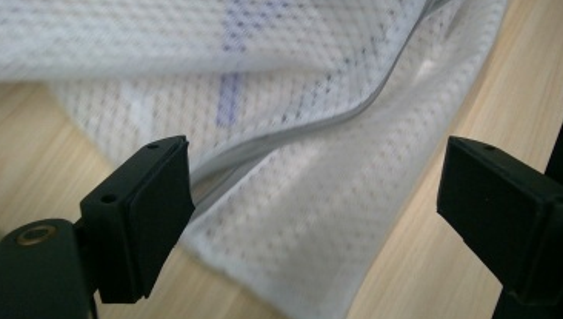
Which of the two, the bag seen at <313, 47> or the spot at pixel <188, 184>, is further from the camera? the bag seen at <313, 47>
What depth does the camera see the spot at pixel <193, 122> at? Report lengths in centimetres. 17.0cm
What's the camera's distance to the spot at pixel <536, 48>? Report lengths in centimetres. 19.2cm
How much farther from the viewer is the spot at pixel <71, 80> than the spot at pixel <100, 276>? Report lengths in centimetres. 10.3cm
Depth reading at the spot at pixel <420, 185>? Report lengths in centimetres. 16.8cm
